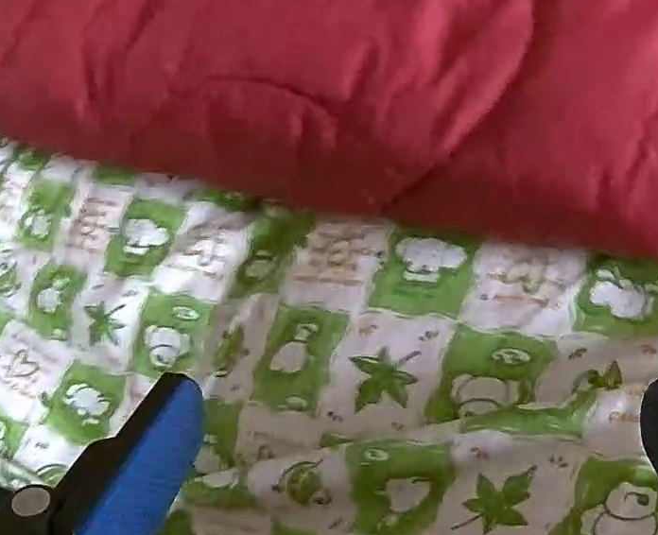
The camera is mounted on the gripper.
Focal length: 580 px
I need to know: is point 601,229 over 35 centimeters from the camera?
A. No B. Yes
A
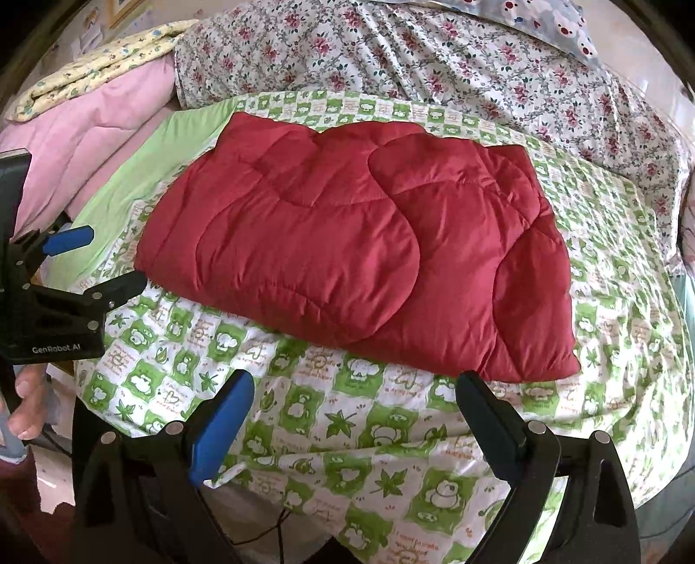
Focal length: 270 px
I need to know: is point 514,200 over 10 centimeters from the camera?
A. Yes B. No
A
